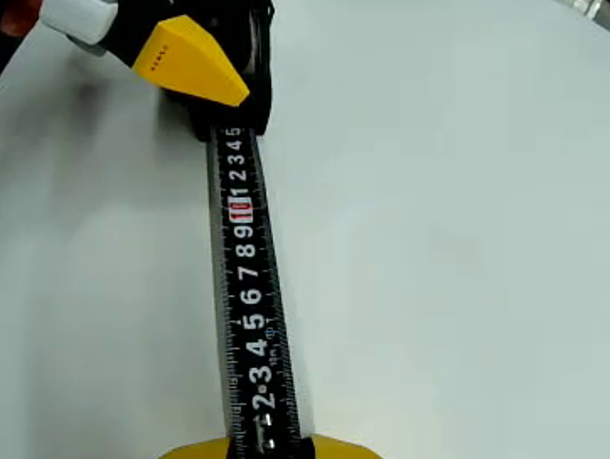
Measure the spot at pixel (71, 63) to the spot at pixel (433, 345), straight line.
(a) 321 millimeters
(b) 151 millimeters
(a)

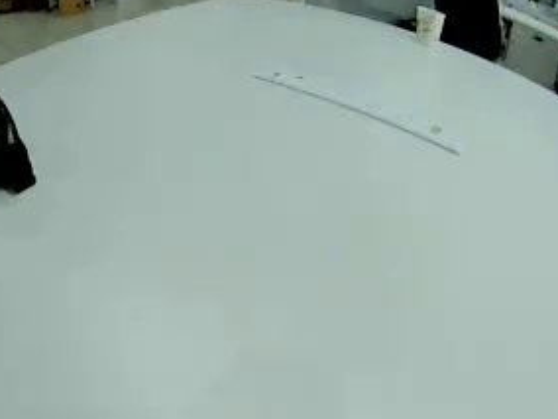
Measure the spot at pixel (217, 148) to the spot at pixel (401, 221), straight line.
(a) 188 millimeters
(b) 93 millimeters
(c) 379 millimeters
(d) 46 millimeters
(a)

